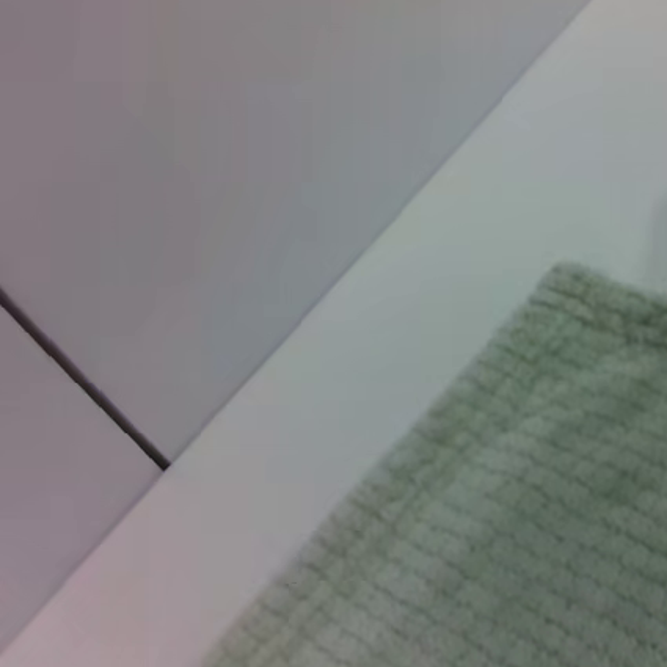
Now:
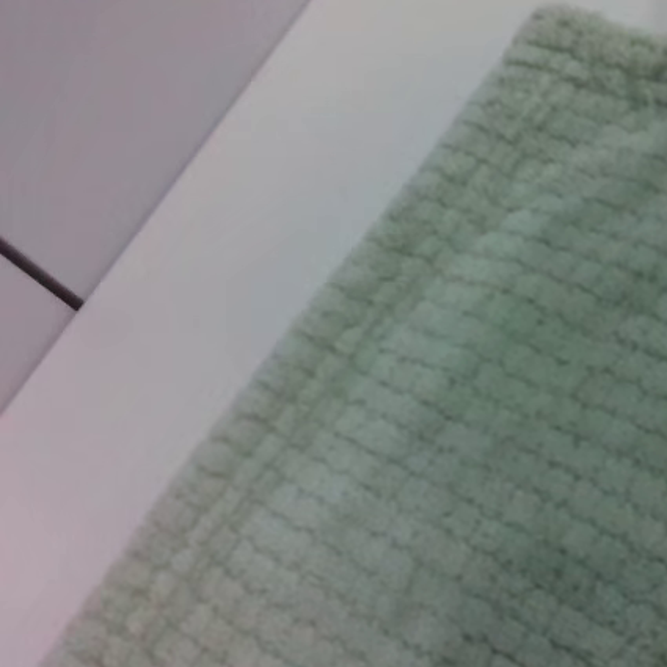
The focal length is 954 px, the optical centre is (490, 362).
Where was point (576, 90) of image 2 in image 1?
[583, 327]
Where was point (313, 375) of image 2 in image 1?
[361, 536]
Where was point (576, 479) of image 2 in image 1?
[566, 634]
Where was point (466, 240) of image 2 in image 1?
[491, 437]
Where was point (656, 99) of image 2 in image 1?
[645, 339]
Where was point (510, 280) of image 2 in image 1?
[523, 470]
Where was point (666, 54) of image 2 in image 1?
[653, 306]
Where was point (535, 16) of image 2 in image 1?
[555, 269]
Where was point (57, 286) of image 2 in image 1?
[150, 448]
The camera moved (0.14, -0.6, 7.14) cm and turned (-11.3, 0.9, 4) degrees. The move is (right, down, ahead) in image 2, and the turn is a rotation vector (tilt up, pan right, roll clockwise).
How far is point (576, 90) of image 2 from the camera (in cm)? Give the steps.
In image 1: (583, 327)
Lens distortion: small
With the camera's turn undone = (583, 327) rotated by (11.3, -0.9, -4) degrees = (561, 129)
Disparity in y = 129 - 90 = 39 px
Pixels from centre = 129 - 362 = -233 px
Depth = (focal length · move down - pixels from centre · move ahead) / disparity = (954 · (-0.6) - (-233) · 7.14) / 39 = (-572.4 - (-1663.62)) / 39 = 1091.22 / 39 = 28.0 cm
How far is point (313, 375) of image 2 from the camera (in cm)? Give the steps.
In image 1: (361, 536)
Lens distortion: small
With the camera's turn undone = (361, 536) rotated by (11.3, -0.9, -4) degrees = (354, 355)
Disparity in x = 354 - 313 = 41 px
Pixels from centre = 354 - 490 = -136 px
Depth = (focal length · move right - pixels from centre · move ahead) / disparity = (954 · 0.14 - (-136) · 7.14) / 41 = (133.56 - (-971.04)) / 41 = 1104.6 / 41 = 26.9 cm
